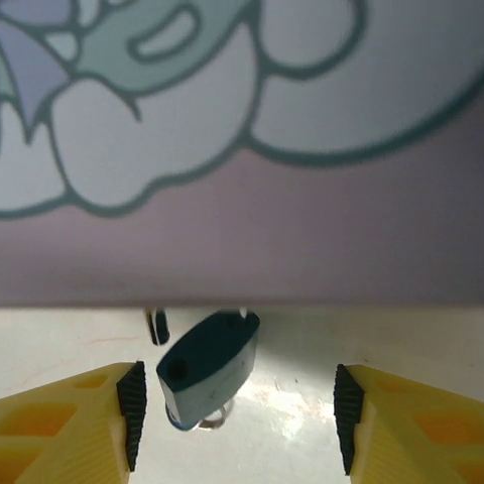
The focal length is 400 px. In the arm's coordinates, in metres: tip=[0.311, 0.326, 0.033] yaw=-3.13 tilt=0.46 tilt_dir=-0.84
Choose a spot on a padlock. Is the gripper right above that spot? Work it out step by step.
Padlock: pixel (211, 355)
Where the gripper would land: (261, 353)
Error right in the picture ≈ -0.004 m
Error up in the picture ≈ 0.010 m
Picture right, in the arm's axes = (cos(yaw), sin(yaw)) = (cos(-3.13), sin(-3.13)) = (-1.000, -0.012)
Picture up, in the arm's axes = (-sin(yaw), cos(yaw)) = (0.012, -1.000)
Move = error right · picture right + error up · picture up = -0.004 · (-1.000, -0.012) + 0.010 · (0.012, -1.000) = (0.004, -0.010) m
Goal = tip + move = (0.311, 0.326) + (0.004, -0.010) = (0.315, 0.316) m
Distance to move = √(0.004² + (-0.010)²) = 0.011 m
Lined up (within 0.02 m)? 0.011 < 0.02, so yes
